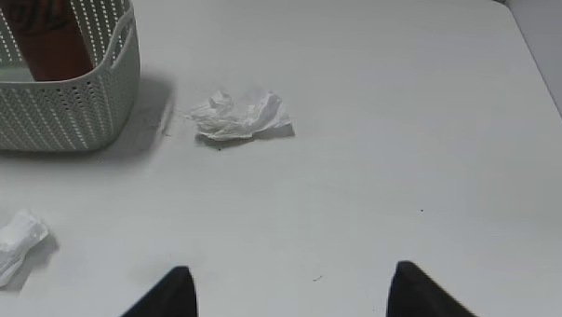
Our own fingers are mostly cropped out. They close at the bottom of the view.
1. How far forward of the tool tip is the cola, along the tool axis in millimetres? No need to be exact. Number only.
308
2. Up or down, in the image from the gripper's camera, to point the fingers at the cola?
up
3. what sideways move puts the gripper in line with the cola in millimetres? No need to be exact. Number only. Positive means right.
-194
